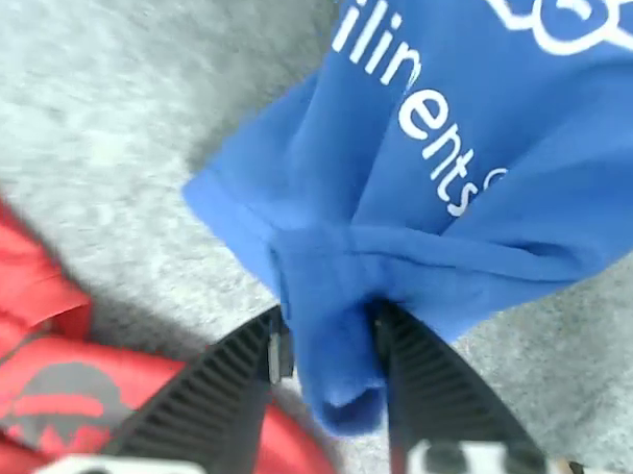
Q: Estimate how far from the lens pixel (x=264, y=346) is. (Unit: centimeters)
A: The camera is 11.4cm from pixel (x=264, y=346).
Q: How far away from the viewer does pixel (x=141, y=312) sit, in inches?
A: About 8.1in from the camera.
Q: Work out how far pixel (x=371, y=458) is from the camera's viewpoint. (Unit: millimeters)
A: Estimated at 240mm.
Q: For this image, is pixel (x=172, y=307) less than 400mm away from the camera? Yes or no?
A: yes
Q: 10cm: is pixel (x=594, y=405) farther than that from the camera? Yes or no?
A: yes
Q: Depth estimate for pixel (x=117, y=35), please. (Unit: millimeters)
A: The camera is 161mm from pixel (x=117, y=35).
